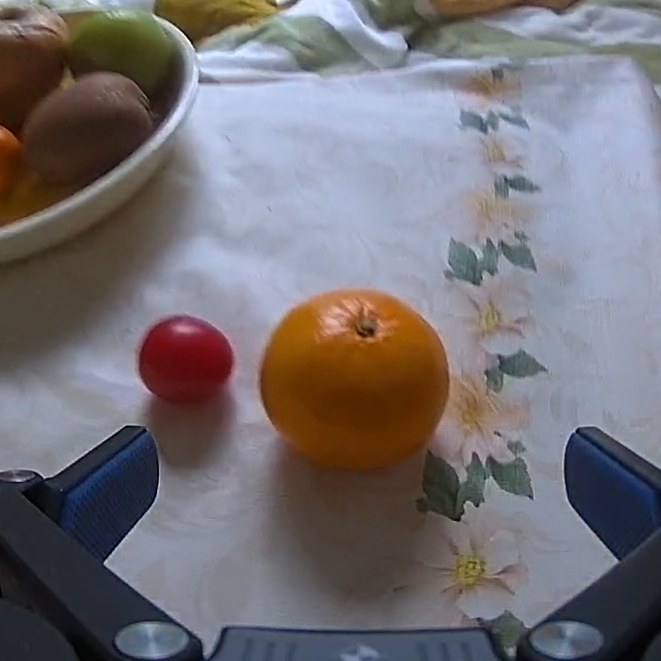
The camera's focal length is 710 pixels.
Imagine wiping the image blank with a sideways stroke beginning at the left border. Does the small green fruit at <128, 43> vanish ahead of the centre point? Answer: yes
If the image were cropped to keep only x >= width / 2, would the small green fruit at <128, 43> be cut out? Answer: yes
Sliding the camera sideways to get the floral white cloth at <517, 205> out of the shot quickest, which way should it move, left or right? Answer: left
